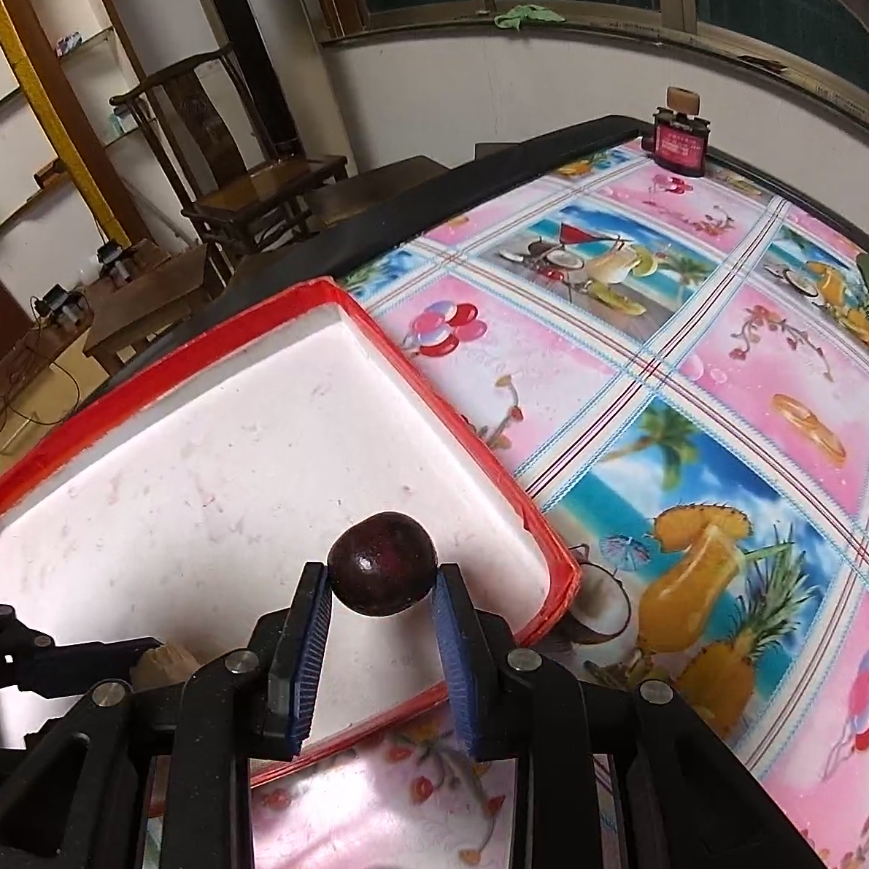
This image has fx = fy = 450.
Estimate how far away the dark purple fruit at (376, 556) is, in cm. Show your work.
Actual span ≈ 2.6 cm
Opposite edges: (360, 522), (403, 609)
Apparent span = sqrt((403 - 360)^2 + (609 - 522)^2) = 97 px
Distance from the camera = focal length * actual span / apparent span = 450 * 2.6 / 97 = 12.1 cm
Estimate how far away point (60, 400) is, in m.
1.336
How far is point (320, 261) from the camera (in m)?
0.300
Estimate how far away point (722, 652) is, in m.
0.118
